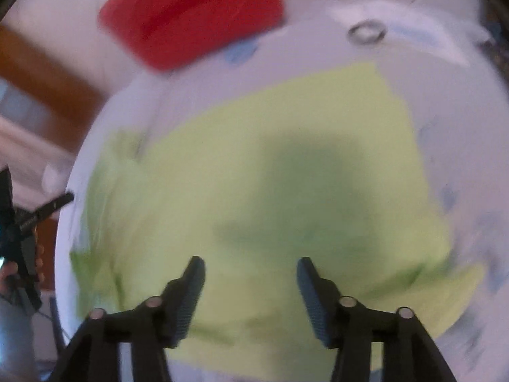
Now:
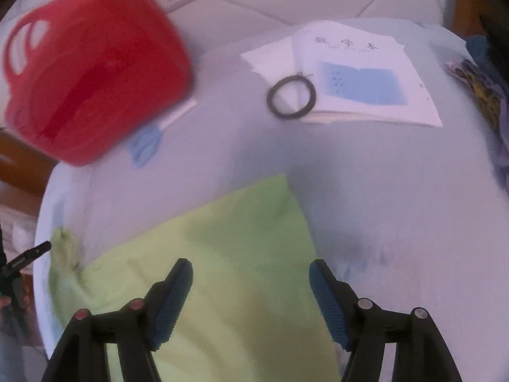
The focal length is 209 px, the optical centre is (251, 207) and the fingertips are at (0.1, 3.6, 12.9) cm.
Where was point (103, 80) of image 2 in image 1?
out of view
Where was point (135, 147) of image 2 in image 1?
[229, 55]
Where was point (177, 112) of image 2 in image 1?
[271, 34]
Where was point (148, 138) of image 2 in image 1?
[244, 48]
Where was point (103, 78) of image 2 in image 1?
out of view
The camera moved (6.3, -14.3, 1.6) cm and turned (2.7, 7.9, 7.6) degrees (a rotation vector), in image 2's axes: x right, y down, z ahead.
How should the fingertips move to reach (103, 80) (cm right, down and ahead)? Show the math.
In image 1: out of view, so can't triangulate
Depth ≈ 16.7 cm
Right of the camera ≈ -17.7 cm
Down from the camera ≈ -15.2 cm
Offset = (right, down, depth) − fingertips = (-17.7, -15.2, 16.7) − (0.1, 3.6, 12.9) = (-17.8, -18.8, 3.8) cm
Is that point where the fingertips would close? no
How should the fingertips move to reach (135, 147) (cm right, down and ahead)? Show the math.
In image 1: (229, 55)
Lens distortion: too large to triangulate
Depth ≈ 26.3 cm
Right of the camera ≈ -17.1 cm
Down from the camera ≈ -8.7 cm
Offset = (right, down, depth) − fingertips = (-17.1, -8.7, 26.3) − (0.1, 3.6, 12.9) = (-17.2, -12.3, 13.4) cm
Is that point where the fingertips would close? no
